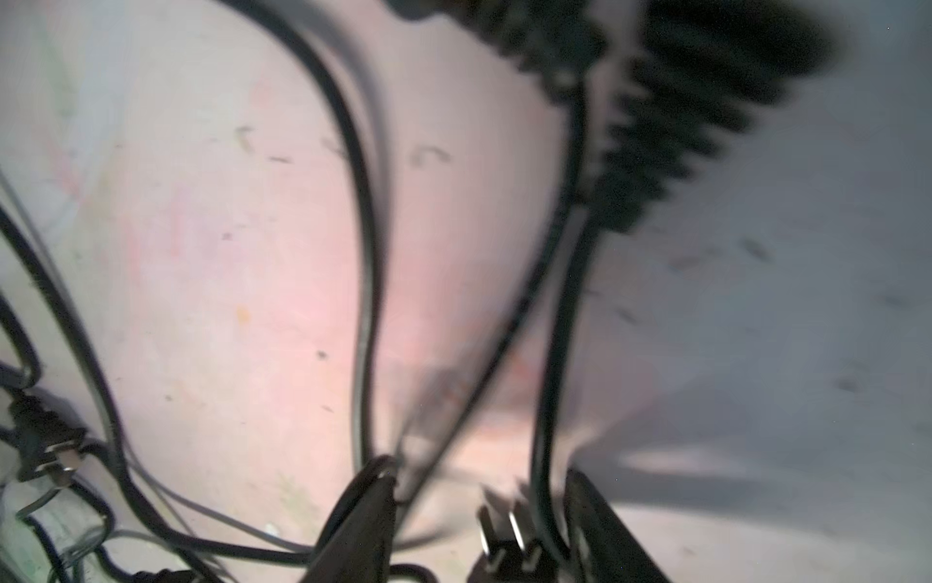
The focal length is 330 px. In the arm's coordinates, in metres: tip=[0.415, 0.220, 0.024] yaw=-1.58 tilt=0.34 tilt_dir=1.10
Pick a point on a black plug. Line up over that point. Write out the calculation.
Black plug: pixel (508, 541)
Going straight down, the gripper lands at: (479, 463)
Error right in the image ~ 0.010 m
Error up in the image ~ -0.026 m
Image right, in the arm's axes = (cos(yaw), sin(yaw)) = (cos(-1.58), sin(-1.58)) = (-0.009, -1.000)
Image up, in the arm's axes = (-sin(yaw), cos(yaw)) = (1.000, -0.009)
Move = error right * image right + error up * image up = 0.010 * (-0.009, -1.000) + (-0.026) * (1.000, -0.009) = (-0.026, -0.010) m
Goal = tip + move = (0.415, 0.220) + (-0.026, -0.010) = (0.389, 0.210) m
Distance to move = sqrt((-0.026)**2 + (-0.010)**2) = 0.028 m
Lined up already (within 0.02 m)? 0.028 >= 0.02, so no
